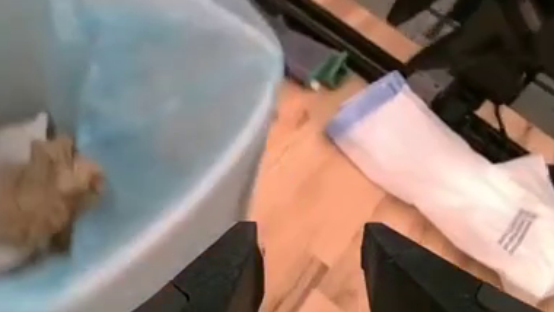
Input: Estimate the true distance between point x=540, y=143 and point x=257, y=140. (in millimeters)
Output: 741 mm
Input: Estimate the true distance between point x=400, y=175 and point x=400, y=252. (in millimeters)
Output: 555 mm
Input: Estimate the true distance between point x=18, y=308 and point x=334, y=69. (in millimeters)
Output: 621 mm
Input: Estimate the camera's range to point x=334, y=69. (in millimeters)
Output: 720 mm
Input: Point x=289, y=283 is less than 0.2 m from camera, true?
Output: no
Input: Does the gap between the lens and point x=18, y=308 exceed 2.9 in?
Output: yes
